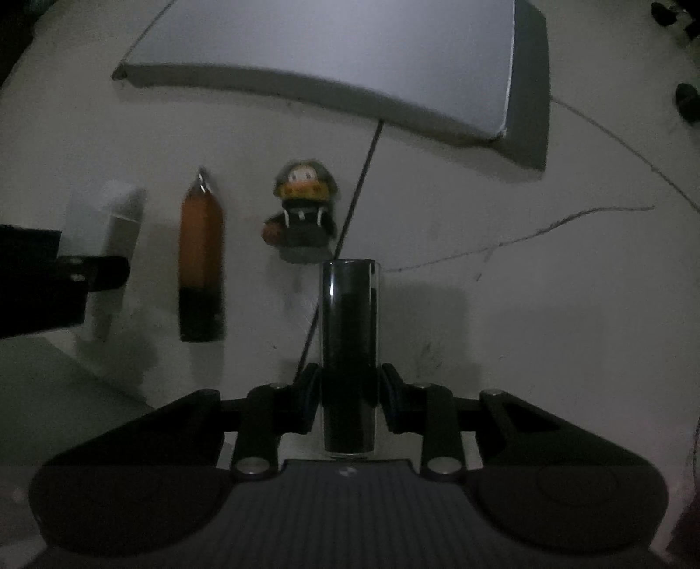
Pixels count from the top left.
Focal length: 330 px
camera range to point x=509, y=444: 61 mm
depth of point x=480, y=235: 236 mm
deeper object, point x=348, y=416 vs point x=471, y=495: point x=348, y=416
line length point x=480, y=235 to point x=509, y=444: 202 mm
